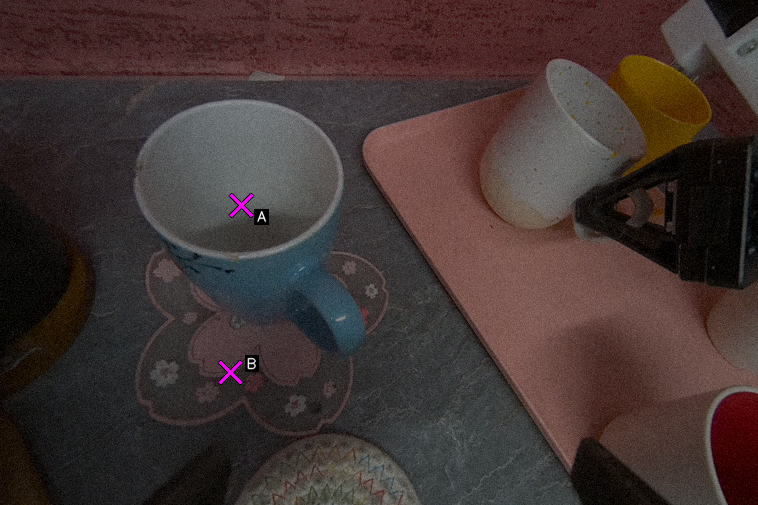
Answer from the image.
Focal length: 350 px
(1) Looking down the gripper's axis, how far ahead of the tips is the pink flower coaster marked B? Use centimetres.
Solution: approx. 9.6 cm
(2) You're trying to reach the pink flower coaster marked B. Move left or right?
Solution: left
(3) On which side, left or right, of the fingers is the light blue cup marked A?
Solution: left
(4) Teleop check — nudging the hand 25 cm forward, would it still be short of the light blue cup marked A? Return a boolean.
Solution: false
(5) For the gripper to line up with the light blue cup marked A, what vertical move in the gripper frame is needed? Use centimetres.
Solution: up by 2.5 cm
